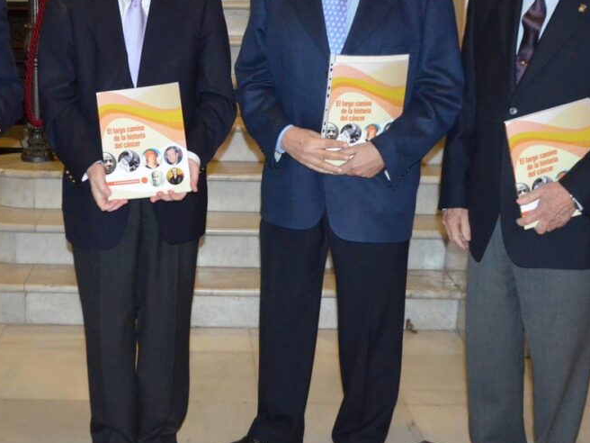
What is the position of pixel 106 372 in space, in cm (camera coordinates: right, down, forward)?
(-52, 42, 273)

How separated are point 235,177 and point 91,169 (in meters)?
2.11

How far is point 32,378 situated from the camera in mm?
3604

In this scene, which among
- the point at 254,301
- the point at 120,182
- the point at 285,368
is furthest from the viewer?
the point at 254,301

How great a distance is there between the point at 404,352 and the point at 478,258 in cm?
140

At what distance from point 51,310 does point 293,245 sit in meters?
1.77

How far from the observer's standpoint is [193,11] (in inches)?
101

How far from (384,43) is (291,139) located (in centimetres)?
34

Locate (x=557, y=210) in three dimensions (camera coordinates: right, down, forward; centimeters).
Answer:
(63, -3, 252)

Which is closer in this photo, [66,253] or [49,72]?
[49,72]

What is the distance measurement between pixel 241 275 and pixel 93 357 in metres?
1.69

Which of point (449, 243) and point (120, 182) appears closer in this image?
point (120, 182)

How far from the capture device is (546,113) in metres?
2.50

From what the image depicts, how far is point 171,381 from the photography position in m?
2.80

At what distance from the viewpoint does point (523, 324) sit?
279 cm

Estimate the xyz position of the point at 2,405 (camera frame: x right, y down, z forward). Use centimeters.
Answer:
(-101, 64, 335)

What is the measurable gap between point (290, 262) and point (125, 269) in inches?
18.2

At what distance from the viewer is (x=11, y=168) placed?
457 centimetres

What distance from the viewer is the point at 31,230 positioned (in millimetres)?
4346

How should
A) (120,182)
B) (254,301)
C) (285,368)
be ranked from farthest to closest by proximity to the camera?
(254,301), (285,368), (120,182)

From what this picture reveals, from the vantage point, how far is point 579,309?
8.74 ft

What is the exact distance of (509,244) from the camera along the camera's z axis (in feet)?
8.70
